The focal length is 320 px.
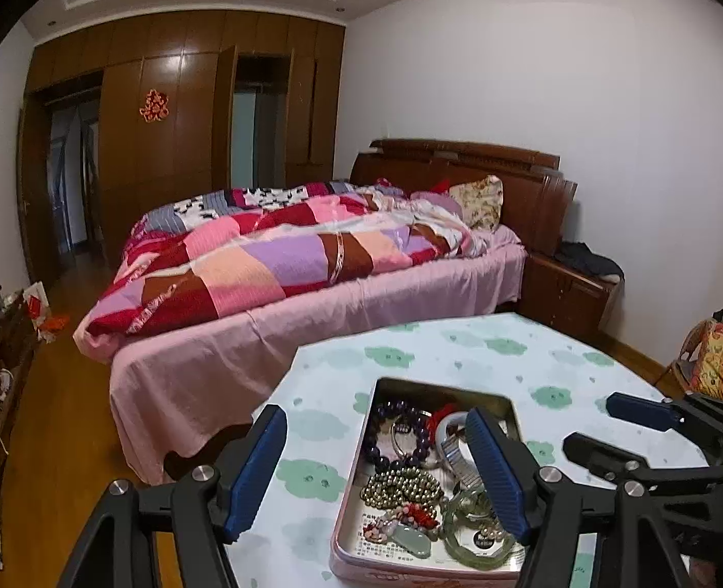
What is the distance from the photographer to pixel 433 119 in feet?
7.623

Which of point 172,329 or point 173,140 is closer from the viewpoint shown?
point 172,329

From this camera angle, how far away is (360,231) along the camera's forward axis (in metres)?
1.207

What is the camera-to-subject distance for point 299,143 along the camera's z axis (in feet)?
10.304

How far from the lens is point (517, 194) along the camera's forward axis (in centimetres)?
169.3

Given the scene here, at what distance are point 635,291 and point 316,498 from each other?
202.6 centimetres

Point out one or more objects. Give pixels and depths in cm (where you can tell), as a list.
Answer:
- gold bead string (402, 489)
- metal watch band (456, 453)
- pink metal tin (425, 578): 13.3 cm
- table (474, 348): 44.5 cm
- purple bead bracelet (387, 438)
- patchwork quilt (279, 261): 90.4 cm

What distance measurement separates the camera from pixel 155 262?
943 millimetres

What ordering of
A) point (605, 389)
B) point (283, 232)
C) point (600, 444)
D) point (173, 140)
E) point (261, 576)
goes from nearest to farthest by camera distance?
point (600, 444) → point (261, 576) → point (605, 389) → point (283, 232) → point (173, 140)

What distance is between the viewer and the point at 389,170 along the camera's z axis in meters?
2.552

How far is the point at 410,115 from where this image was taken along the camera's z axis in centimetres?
250.9

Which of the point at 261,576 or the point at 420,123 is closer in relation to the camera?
the point at 261,576

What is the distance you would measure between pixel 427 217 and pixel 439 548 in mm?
1521

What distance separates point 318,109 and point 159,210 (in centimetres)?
230.5

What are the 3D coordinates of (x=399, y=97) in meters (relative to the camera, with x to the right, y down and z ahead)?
(0.335, -1.861, 2.543)

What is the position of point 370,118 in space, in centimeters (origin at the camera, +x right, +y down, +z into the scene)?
(7.2, -183.8, 292.4)

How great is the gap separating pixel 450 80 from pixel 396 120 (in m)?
0.699

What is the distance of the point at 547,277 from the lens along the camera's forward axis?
1507 mm
